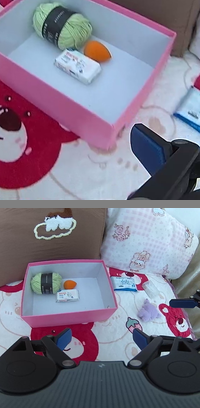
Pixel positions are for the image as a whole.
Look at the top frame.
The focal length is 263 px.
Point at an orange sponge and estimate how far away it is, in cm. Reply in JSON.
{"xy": [97, 50], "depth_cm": 49.4}
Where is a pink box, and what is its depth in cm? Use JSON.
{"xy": [51, 104], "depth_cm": 40.4}
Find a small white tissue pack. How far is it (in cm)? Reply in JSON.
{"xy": [77, 66], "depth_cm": 48.5}
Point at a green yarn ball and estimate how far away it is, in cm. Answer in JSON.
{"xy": [62, 22], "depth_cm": 49.3}
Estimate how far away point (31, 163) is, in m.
0.398
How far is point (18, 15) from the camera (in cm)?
50.7
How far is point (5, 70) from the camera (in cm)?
43.6
